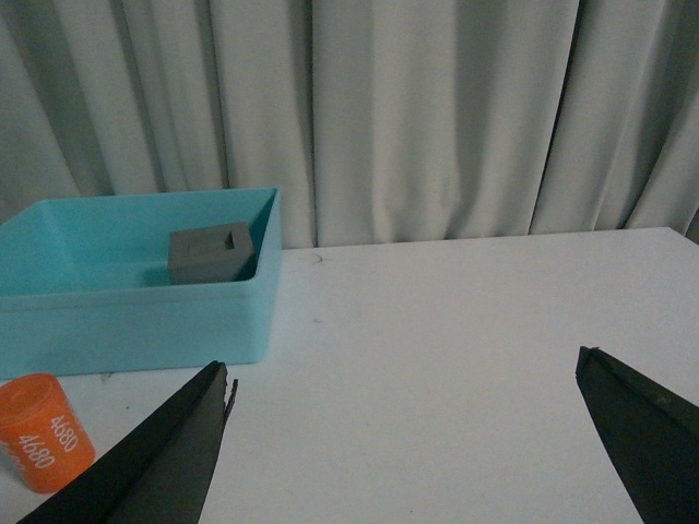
How far left or right of the fingertips is the square-hole cube at <211, 252> in cm? Roughly is fine. Use a full sentence. Centering the tool tip on the square-hole cube at <211, 252> calls for a sideways translation of 16cm to the left.
How far in the gripper's pointing direction does the square-hole cube at <211, 252> lie beyond the fingertips in cm? Roughly is fine. Use a full sentence. The remaining forward travel before the fingers are even with the square-hole cube at <211, 252> is 34cm.
What lateral offset separates the cylinder at <40, 431> from the gripper's fingertips in cm? Roughly is fine. Use a full sentence. Measured sideways from the fingers, the position of the cylinder at <40, 431> is 22cm to the left.
Estimate the distance from the camera to the cylinder at <40, 431>. Give it in cm. Roughly is fine. Tell me briefly. The cylinder at <40, 431> lies at roughly 30cm from the camera.
